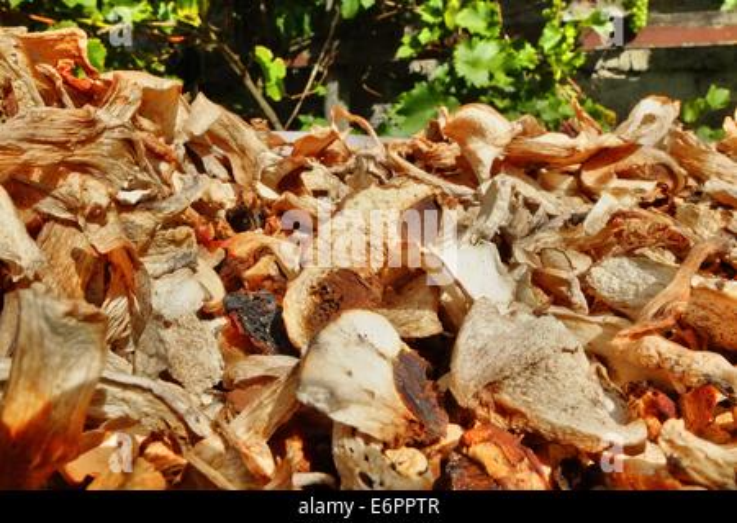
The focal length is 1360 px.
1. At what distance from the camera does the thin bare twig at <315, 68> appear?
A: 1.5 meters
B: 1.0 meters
A
